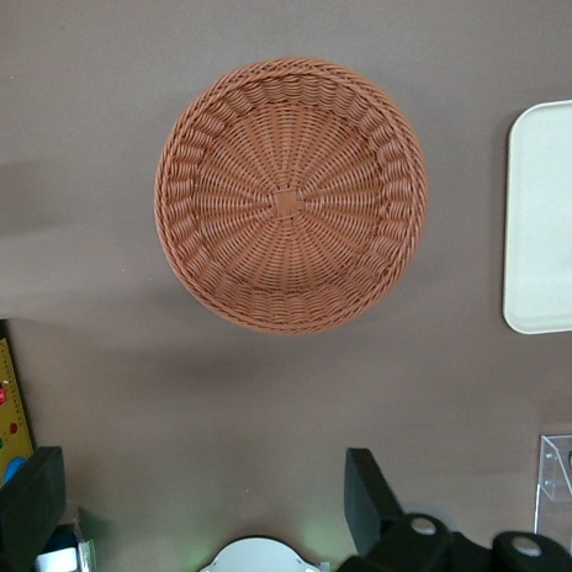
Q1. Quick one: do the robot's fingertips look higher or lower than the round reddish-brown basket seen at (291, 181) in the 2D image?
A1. In the 2D image, the robot's fingertips appear lower than the round reddish-brown basket seen at (291, 181).

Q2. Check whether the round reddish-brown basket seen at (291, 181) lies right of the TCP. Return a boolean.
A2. True

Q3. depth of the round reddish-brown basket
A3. The camera is 55.0cm from the round reddish-brown basket.

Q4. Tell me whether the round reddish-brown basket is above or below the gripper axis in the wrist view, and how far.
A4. Move 12.4cm up.

